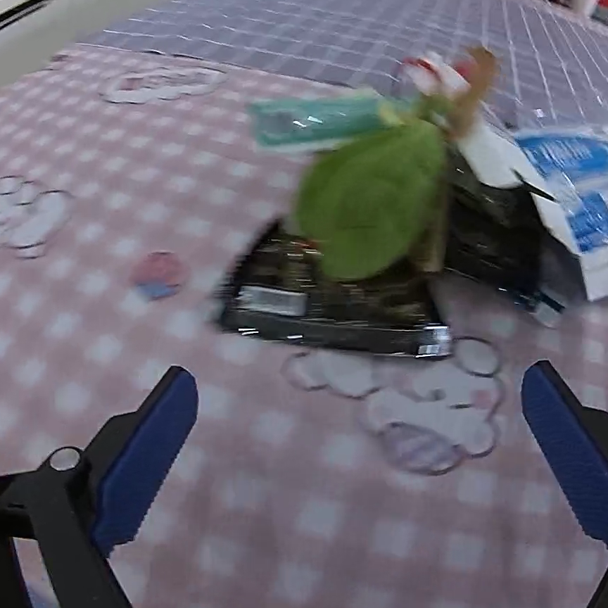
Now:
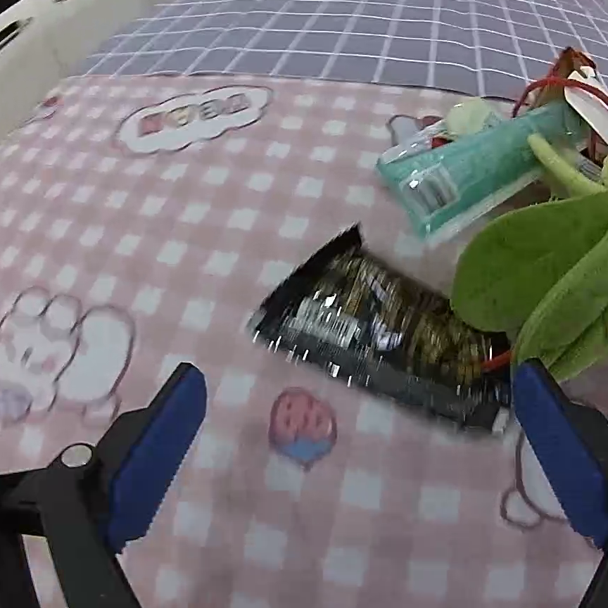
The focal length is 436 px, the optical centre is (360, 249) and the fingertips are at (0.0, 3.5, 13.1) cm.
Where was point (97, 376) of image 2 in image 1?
[37, 229]
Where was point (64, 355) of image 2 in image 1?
[20, 217]
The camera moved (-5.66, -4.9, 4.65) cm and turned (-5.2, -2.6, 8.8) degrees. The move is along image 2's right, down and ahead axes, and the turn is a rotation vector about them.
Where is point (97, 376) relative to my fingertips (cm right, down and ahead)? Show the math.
In image 1: (37, 229)
Lens distortion: too large to triangulate
Depth ≈ 13.7 cm
Right of the camera ≈ -9.9 cm
Down from the camera ≈ 4.8 cm
From the fingertips = (right, down, depth) - fingertips = (-9.9, 4.8, 13.7) - (0.0, 3.5, 13.1) = (-9.9, 1.3, 0.6) cm
Would the fingertips close on that exact spot? no
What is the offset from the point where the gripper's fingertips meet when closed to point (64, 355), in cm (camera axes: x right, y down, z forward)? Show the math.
In image 1: (20, 217)
Lens distortion: too large to triangulate
Depth ≈ 14.1 cm
Right of the camera ≈ -11.8 cm
Down from the camera ≈ 4.3 cm
From the fingertips = (right, down, depth) - fingertips = (-11.8, 4.3, 14.1) - (0.0, 3.5, 13.1) = (-11.8, 0.8, 1.0) cm
Would the fingertips close on that exact spot? no
